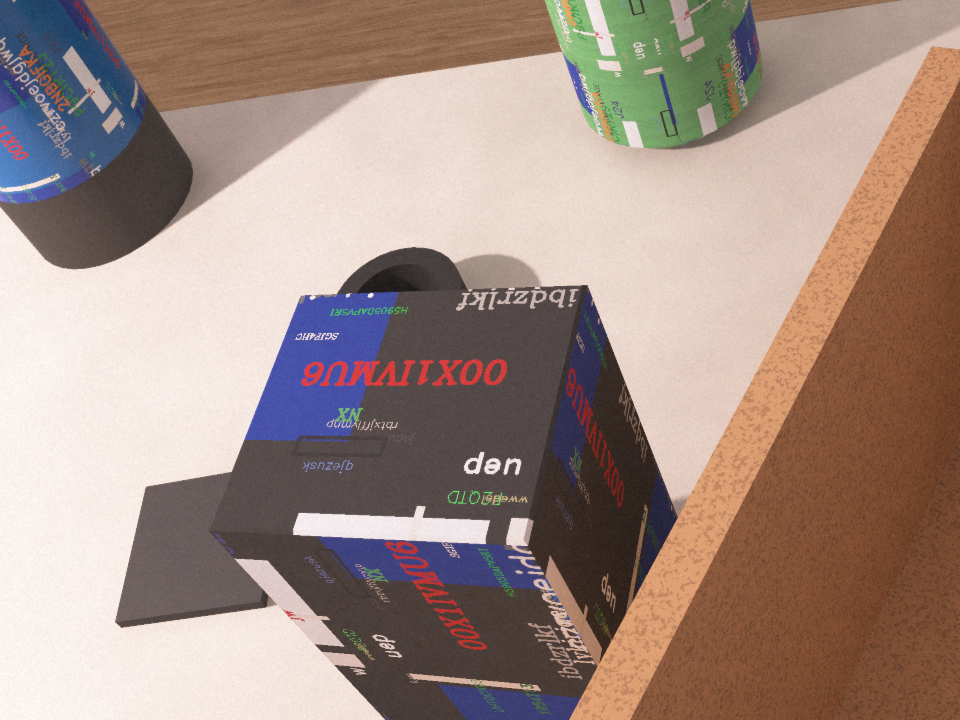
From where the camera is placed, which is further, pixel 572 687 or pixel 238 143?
pixel 238 143

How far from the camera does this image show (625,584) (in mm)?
291

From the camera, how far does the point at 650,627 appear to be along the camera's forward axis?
0.214m

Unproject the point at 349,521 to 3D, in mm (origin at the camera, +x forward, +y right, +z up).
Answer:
(248, -26, -32)

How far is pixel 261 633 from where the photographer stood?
1.269ft

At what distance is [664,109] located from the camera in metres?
0.440

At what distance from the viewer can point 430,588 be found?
0.257m

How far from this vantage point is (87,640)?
407 mm

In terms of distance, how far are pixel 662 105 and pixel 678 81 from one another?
1.1 centimetres

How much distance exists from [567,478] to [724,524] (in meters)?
0.041

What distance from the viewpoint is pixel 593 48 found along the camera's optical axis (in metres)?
0.427

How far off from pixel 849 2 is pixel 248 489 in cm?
158.8

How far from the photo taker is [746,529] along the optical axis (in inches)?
8.99

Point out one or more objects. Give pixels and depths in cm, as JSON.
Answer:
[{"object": "box", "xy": [450, 496], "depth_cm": 24.4}]

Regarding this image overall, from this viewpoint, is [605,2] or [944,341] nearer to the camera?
[944,341]

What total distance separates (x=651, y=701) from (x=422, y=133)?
1.114 feet

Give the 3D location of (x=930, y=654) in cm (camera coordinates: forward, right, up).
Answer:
(31.5, 11.2, -7.3)

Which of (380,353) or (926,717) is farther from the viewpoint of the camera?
(926,717)
